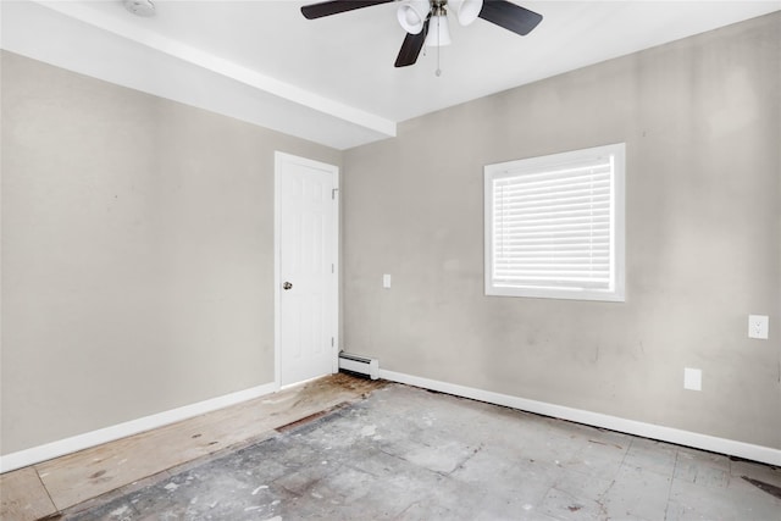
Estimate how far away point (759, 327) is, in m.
2.381
